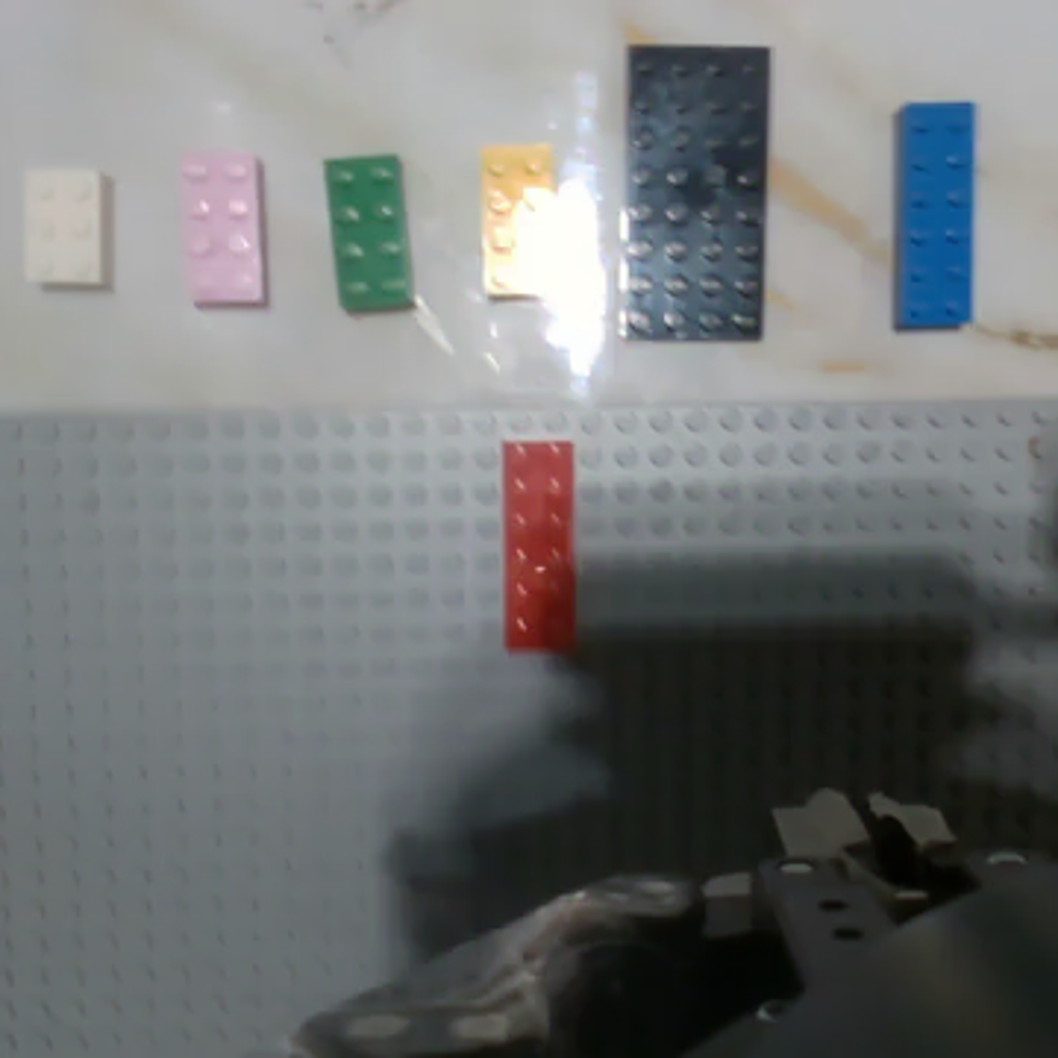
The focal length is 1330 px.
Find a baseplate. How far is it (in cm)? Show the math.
Pixel: (124, 753)
Endpoints: (392, 412), (401, 955)
Span in pixels = sqrt((401 - 392)^2 + (955 - 412)^2) = 543 px
True span ≈ 13.2 cm
Depth = focal length * true span / span in pixels = 1330 * 13.2 / 543 = 32.3 cm
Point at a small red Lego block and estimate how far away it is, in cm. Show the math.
Pixel: (536, 459)
Endpoints: (537, 441), (541, 650)
Span in pixels = sqrt((541 - 537)^2 + (650 - 441)^2) = 209 px
True span ≈ 5.0 cm
Depth = focal length * true span / span in pixels = 1330 * 5.0 / 209 = 31.8 cm
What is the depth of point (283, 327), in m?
0.31
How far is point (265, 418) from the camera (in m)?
0.31
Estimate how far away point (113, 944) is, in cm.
32.4
